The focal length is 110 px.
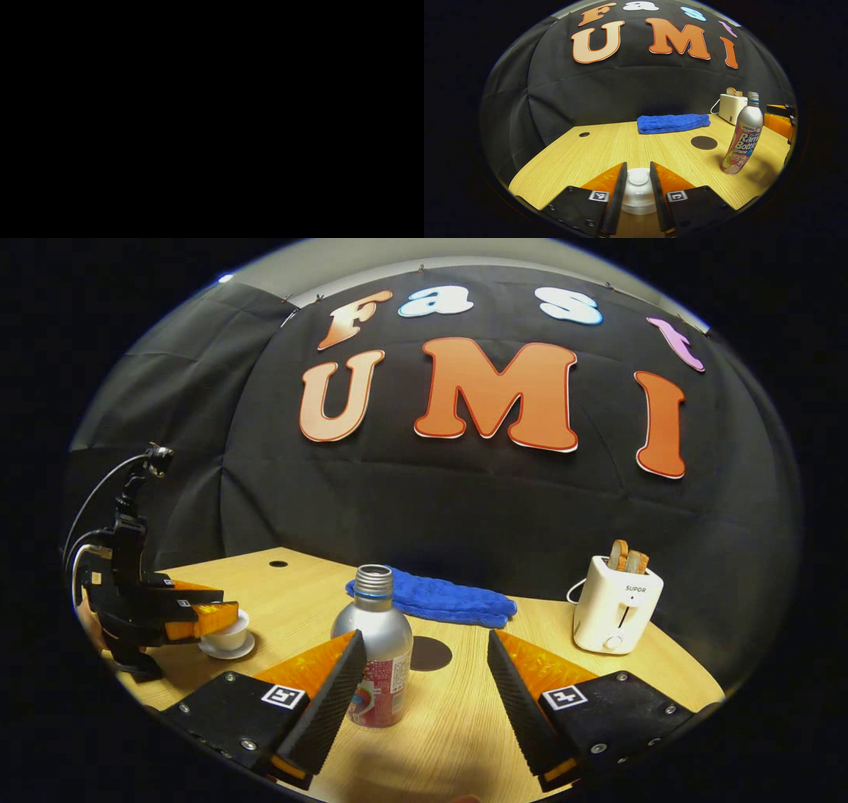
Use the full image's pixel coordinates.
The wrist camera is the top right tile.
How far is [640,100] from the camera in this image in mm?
559

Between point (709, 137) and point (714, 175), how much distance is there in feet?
0.67

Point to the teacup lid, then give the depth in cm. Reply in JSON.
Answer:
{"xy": [638, 179], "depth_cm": 10.6}

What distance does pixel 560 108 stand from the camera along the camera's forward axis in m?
0.53

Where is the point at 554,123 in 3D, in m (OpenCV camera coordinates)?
(-0.538, 0.015, 0.540)

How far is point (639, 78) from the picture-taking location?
500 millimetres

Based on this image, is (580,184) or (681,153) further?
(681,153)

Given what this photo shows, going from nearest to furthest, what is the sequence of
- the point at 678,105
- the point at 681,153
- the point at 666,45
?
the point at 681,153
the point at 666,45
the point at 678,105

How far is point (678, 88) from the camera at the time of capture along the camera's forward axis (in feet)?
1.68

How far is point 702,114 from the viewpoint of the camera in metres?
0.59

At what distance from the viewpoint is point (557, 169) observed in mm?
219

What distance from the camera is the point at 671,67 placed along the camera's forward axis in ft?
1.50

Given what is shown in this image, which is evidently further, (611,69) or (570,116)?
(570,116)

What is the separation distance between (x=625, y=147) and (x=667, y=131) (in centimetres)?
19.4

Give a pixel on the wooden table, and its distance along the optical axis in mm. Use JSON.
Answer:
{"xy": [583, 155], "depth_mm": 311}

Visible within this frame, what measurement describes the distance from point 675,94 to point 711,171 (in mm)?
464

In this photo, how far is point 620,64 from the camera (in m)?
0.46

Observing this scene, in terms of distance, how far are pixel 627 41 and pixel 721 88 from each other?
2.052 ft

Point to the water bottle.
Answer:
(742,139)

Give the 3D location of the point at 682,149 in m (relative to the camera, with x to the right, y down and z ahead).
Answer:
(0.148, 0.101, 0.306)
